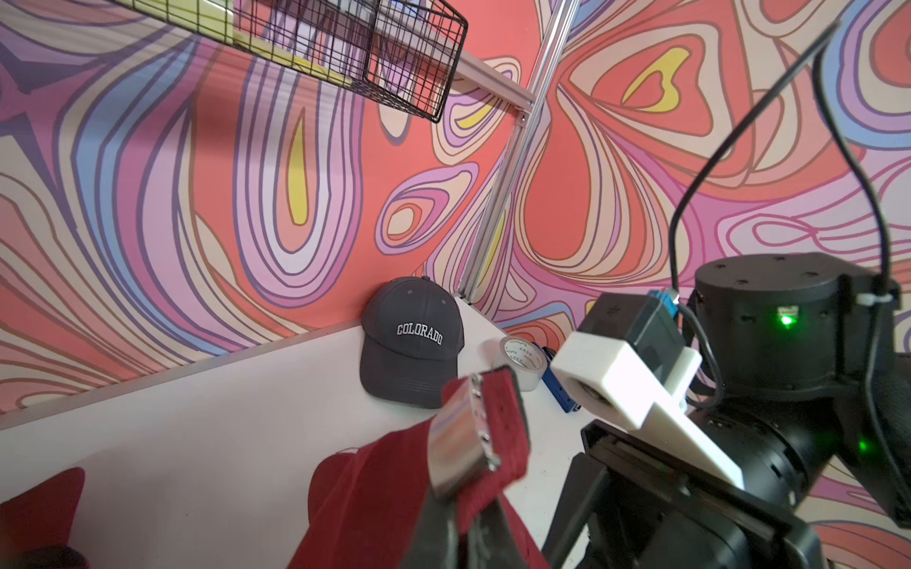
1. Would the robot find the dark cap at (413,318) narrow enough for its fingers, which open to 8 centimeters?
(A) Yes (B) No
B
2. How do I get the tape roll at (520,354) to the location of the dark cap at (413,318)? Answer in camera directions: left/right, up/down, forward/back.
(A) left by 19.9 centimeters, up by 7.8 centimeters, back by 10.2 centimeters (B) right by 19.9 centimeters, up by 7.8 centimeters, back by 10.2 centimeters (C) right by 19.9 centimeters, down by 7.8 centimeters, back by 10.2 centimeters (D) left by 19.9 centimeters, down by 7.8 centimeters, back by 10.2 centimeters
A
